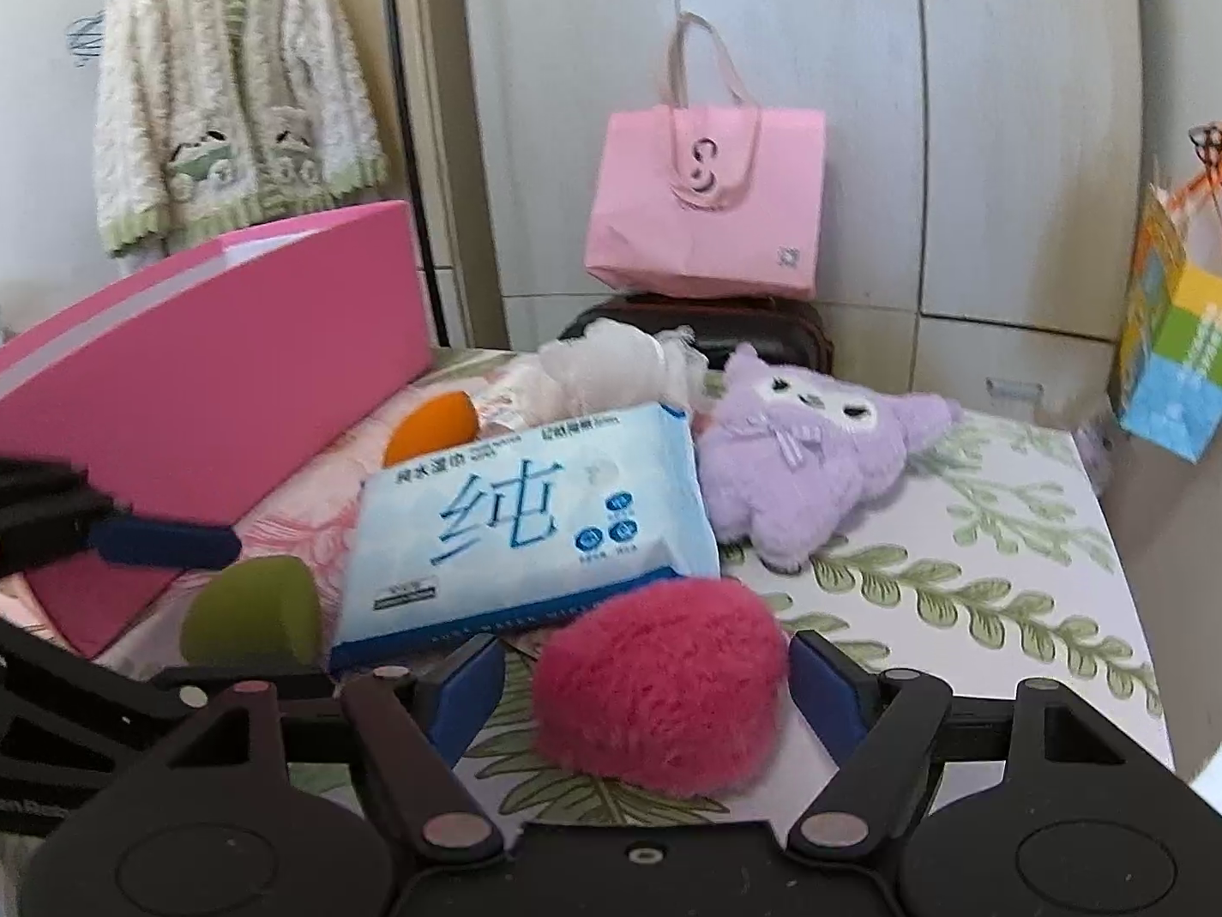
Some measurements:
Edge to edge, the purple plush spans seven centimetres.
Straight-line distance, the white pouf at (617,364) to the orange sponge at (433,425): eight centimetres.
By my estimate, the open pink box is twenty-three centimetres from the camera.
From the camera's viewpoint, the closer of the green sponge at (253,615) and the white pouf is the green sponge.
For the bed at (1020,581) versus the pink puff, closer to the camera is the pink puff.
